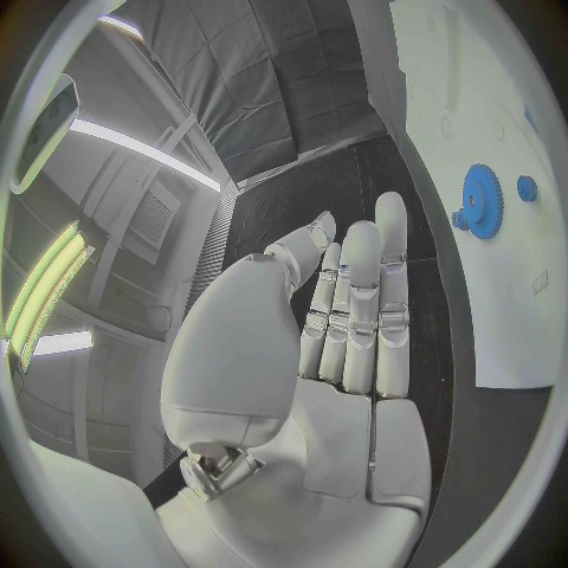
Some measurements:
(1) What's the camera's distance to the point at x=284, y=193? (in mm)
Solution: It's 1058mm away.
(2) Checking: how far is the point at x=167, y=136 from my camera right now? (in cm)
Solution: I'd estimate 120.8cm.
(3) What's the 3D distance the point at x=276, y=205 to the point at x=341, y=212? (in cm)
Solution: approx 48.1cm
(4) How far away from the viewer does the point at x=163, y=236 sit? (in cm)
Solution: That's 146.5cm.
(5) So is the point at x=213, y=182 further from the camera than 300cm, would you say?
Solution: No.
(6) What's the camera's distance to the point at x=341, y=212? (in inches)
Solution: The camera is 30.5in from the point at x=341, y=212.
